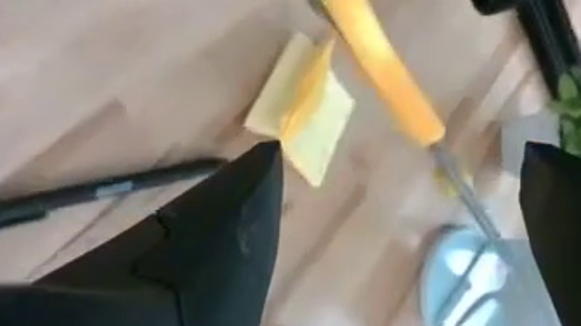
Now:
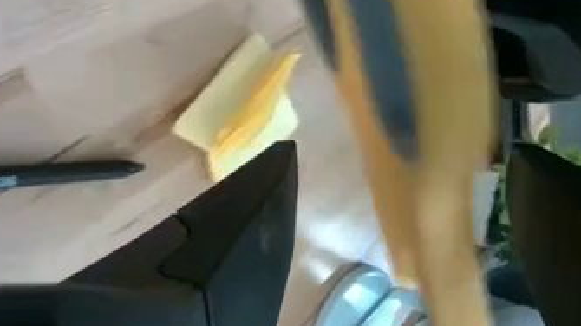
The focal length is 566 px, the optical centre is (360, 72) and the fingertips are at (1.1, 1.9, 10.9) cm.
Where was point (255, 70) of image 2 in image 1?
[303, 62]
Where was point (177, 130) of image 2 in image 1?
[249, 125]
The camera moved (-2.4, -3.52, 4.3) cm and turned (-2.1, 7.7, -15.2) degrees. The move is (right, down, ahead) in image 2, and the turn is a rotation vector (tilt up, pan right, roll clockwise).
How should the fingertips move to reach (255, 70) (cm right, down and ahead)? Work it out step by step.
In image 1: (303, 62)
Lens distortion: small
Without the rotation = (303, 62) rotated by (2.1, -7.7, 15.2) degrees = (233, 16)
Disparity in y = 16 - 70 = -54 px
Pixels from centre = 16 - 72 = -56 px
Depth = (focal length * move down - pixels from centre * move ahead) / disparity = (566 * (-3.52) - (-56) * 4.3) / (-54) = (-1992.32 - (-240.8)) / (-54) = -1751.52 / (-54) = 32.4 cm
Right of the camera = (x - centre x) * depth / focal length = (255 - 360) * 32.4 / 566 = -6.0 cm
Down from the camera = (y - centre y) * depth / focal length = (70 - 72) * 32.4 / 566 = -0.1 cm
Offset = (right, down, depth) - fingertips = (-6.0, -0.1, 32.4) - (1.1, 1.9, 10.9) = (-7.1, -2.0, 21.5) cm
Would the fingertips close on that exact spot? no
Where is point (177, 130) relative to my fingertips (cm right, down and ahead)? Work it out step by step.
In image 1: (249, 125)
Lens distortion: small
Without the rotation = (249, 125) rotated by (2.1, -7.7, 15.2) degrees = (161, 64)
Disparity in y = 64 - 130 = -66 px
Pixels from centre = 64 - 72 = -8 px
Depth = (focal length * move down - pixels from centre * move ahead) / disparity = (566 * (-3.52) - (-8) * 4.3) / (-66) = (-1992.32 - (-34.4)) / (-66) = -1957.92 / (-66) = 29.7 cm
Right of the camera = (x - centre x) * depth / focal length = (177 - 360) * 29.7 / 566 = -9.6 cm
Down from the camera = (y - centre y) * depth / focal length = (130 - 72) * 29.7 / 566 = 3.0 cm
Offset = (right, down, depth) - fingertips = (-9.6, 3.0, 29.7) - (1.1, 1.9, 10.9) = (-10.7, 1.1, 18.8) cm
Would the fingertips close on that exact spot? no
